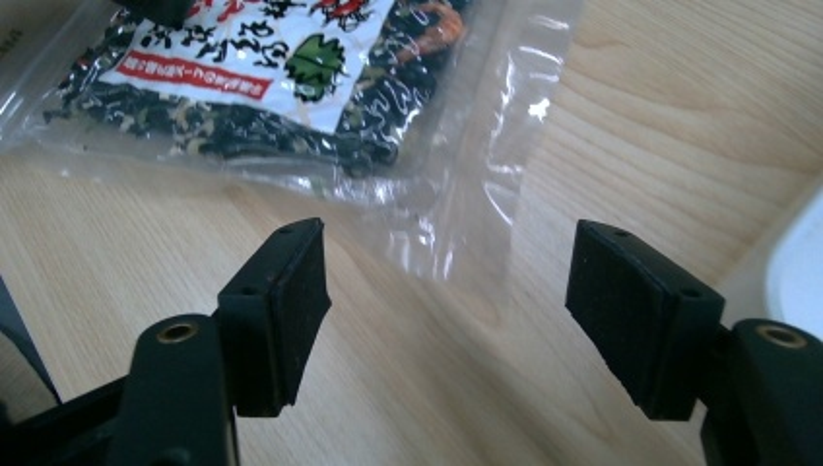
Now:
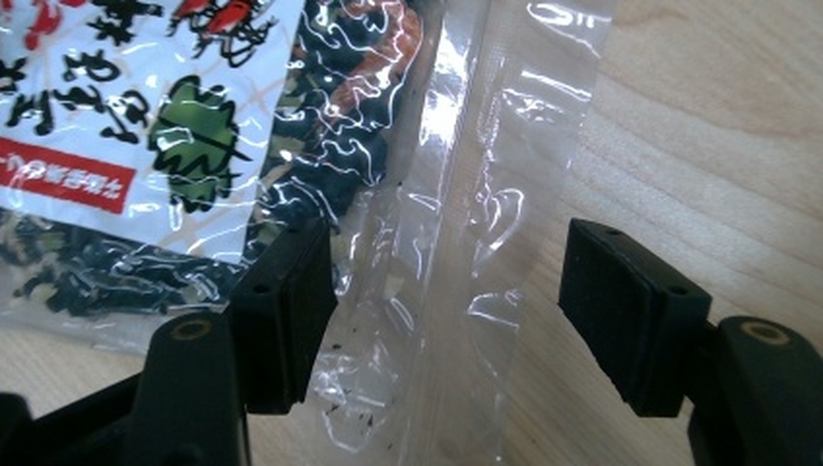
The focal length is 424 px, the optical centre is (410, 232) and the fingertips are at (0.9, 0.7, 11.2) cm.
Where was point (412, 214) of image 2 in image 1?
[449, 120]
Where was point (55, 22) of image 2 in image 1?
[239, 9]
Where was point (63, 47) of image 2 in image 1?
[242, 19]
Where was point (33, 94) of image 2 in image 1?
[217, 41]
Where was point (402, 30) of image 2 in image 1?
[450, 20]
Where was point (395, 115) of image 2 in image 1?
[442, 64]
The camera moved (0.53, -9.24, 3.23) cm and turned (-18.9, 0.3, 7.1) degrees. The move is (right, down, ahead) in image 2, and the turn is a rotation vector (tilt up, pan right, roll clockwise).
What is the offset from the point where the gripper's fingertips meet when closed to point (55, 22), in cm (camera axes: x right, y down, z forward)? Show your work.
Match in image 1: (239, 9)
Lens distortion: small
With the camera's turn undone = (239, 9) rotated by (18.9, -0.3, -7.1) degrees = (145, -184)
Shift in y = -184 − 22 = -206 px
Pixels from centre = -184 − 232 = -416 px
Depth = (focal length × move down − pixels from centre × move ahead) ÷ shift = (424 × (-9.24) − (-416) × 3.23) ÷ (-206) = (-3917.76 − (-1343.68)) ÷ (-206) = -2574.08 ÷ (-206) = 12.5 cm
Right of the camera ≈ -10.6 cm
Down from the camera ≈ -6.3 cm
From the fingertips = (right, down, depth) − fingertips = (-10.6, -6.3, 12.5) − (0.9, 0.7, 11.2) = (-11.5, -7.0, 1.3) cm
Between the fingers? no
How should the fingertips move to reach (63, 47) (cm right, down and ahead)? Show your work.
Match in image 1: (242, 19)
Lens distortion: small
With the camera's turn undone = (242, 19) rotated by (18.9, -0.3, -7.1) degrees = (153, -168)
Shift in y = -168 − 47 = -215 px
Pixels from centre = -168 − 232 = -400 px
Depth = (focal length × move down − pixels from centre × move ahead) ÷ shift = (424 × (-9.24) − (-400) × 3.23) ÷ (-215) = (-3917.76 − (-1292)) ÷ (-215) = -2625.76 ÷ (-215) = 12.2 cm
Right of the camera = (x − centre x) × depth ÷ focal length = (63 − 410) × 12.2 ÷ 424 = -10.0 cm
Down from the camera = (y − centre y) × depth ÷ focal length = (47 − 232) × 12.2 ÷ 424 = -5.3 cm
From the fingertips = (right, down, depth) − fingertips = (-10.0, -5.3, 12.2) − (0.9, 0.7, 11.2) = (-10.9, -6.0, 1.0) cm
Between the fingers? no
